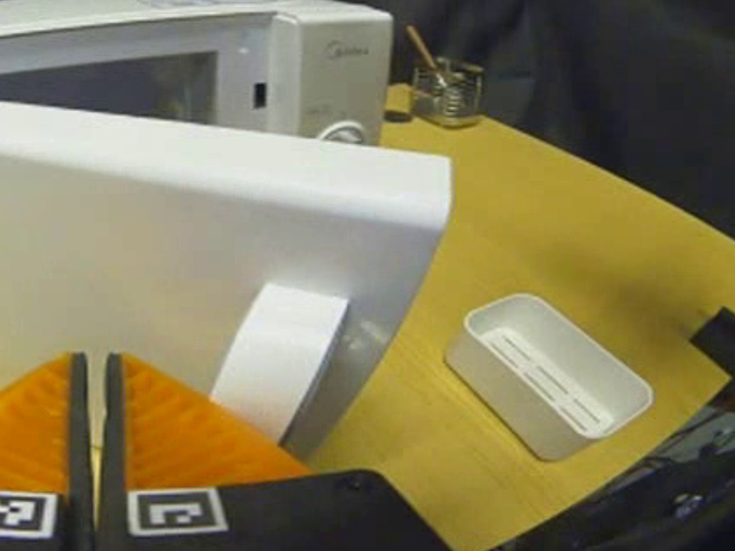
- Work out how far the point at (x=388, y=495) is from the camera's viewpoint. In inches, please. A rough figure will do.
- 4 in
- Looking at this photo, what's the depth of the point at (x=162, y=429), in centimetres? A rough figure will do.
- 11 cm
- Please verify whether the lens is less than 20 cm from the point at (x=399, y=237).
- yes
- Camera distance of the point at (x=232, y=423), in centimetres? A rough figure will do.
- 12 cm
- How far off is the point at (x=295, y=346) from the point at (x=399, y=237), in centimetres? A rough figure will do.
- 4 cm
